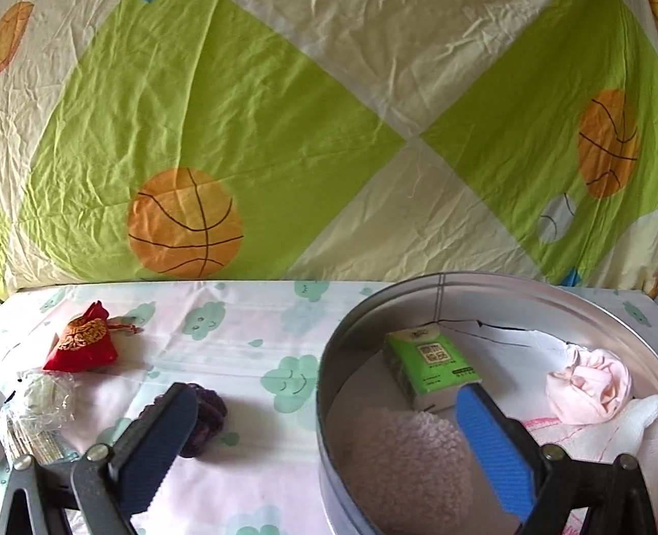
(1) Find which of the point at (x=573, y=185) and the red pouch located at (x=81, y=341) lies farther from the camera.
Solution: In this photo, of the point at (x=573, y=185) and the red pouch located at (x=81, y=341), the more distant one is the point at (x=573, y=185).
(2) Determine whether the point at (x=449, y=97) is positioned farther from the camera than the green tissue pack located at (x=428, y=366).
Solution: yes
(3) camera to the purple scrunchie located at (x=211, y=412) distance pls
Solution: From where the picture was taken, the purple scrunchie located at (x=211, y=412) is about 18.1 cm away.
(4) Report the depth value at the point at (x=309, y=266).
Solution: The camera sees the point at (x=309, y=266) at a depth of 37.9 cm.
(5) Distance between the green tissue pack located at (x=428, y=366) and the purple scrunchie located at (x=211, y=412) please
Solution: The actual distance between the green tissue pack located at (x=428, y=366) and the purple scrunchie located at (x=211, y=412) is close to 15.1 cm.
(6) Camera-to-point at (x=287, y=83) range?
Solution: The depth of the point at (x=287, y=83) is 25.3 cm.
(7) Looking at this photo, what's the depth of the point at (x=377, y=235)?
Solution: The point at (x=377, y=235) sits 35.9 cm from the camera.
